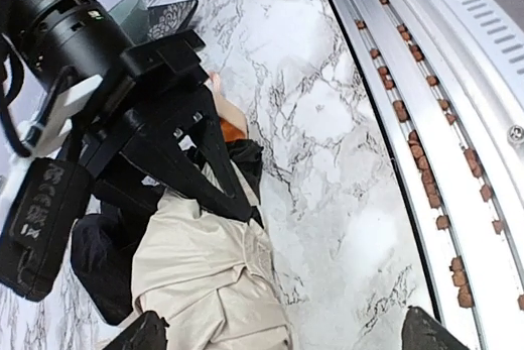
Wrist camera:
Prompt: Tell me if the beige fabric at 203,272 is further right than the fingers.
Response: no

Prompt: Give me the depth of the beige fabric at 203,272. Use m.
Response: 0.140 meters

